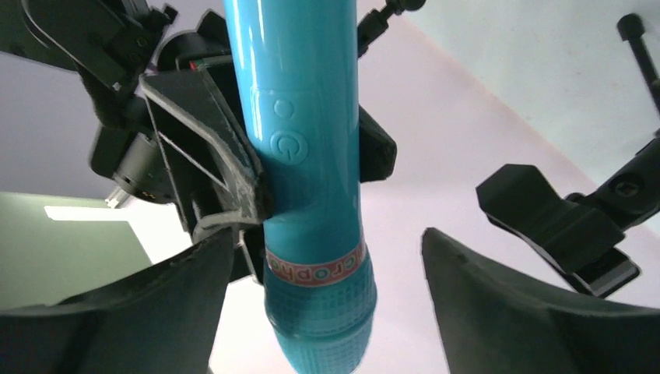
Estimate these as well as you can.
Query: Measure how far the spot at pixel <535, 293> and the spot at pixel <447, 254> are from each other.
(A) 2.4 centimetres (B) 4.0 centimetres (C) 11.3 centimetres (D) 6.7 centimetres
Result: B
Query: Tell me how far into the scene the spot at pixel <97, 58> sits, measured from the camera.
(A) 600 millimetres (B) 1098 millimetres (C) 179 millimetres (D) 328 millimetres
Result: C
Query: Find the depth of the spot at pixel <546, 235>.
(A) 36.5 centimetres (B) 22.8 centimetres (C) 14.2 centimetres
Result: C
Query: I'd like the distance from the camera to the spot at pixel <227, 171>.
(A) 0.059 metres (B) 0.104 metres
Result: B
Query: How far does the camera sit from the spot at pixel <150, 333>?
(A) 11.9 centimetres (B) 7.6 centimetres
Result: B
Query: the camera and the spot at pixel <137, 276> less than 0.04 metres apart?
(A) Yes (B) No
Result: B
